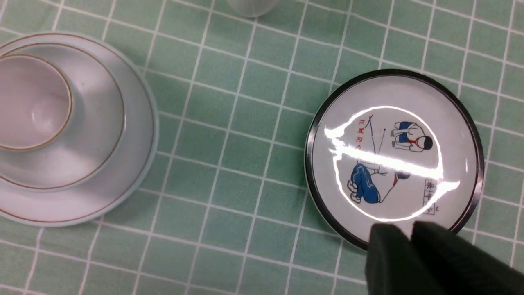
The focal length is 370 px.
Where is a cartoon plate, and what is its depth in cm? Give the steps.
Location: (409, 103)
Endpoints: (304, 172), (480, 140)
Span in pixels = sqrt((480 - 304)^2 + (172 - 140)^2) = 179 px
Physical span: about 19.2 cm
Distance from the camera = focal length * physical span / span in pixels = 370 * 19.2 / 179 = 39.7 cm
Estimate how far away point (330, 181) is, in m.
0.384
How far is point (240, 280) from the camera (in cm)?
37.1
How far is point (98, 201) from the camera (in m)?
0.345
